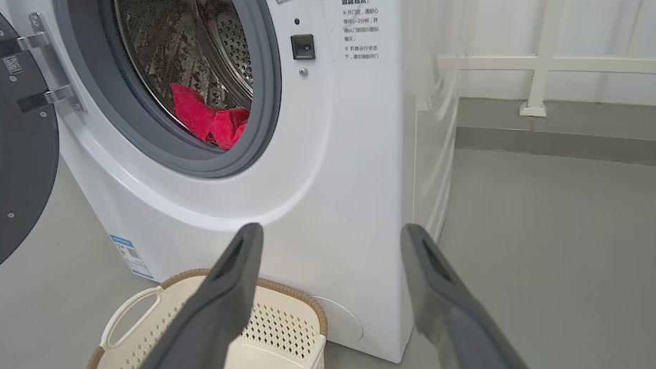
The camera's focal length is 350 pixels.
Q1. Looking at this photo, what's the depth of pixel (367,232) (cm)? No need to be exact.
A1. Around 38 centimeters.

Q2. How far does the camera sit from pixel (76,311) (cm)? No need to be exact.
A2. Estimated at 68 centimeters.

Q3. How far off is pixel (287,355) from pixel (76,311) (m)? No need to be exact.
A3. It's about 0.47 meters.

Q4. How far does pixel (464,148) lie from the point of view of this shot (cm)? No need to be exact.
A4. 99 centimeters or so.

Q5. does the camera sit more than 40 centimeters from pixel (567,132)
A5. yes

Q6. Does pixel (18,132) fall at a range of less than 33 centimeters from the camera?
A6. no

